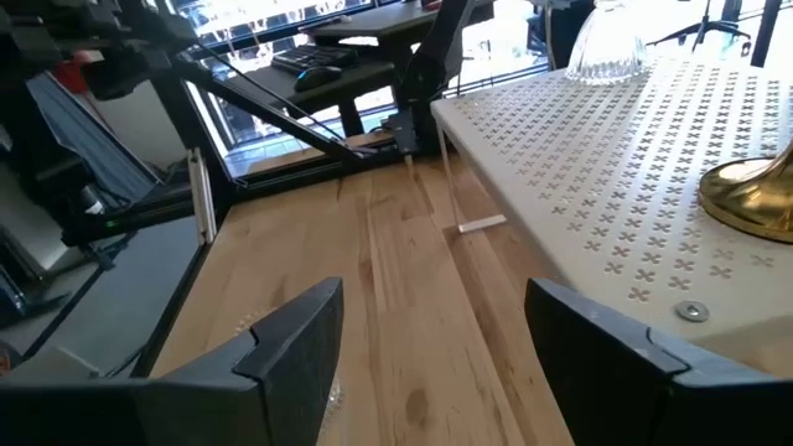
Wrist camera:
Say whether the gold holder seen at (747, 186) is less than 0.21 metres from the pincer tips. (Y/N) Y.
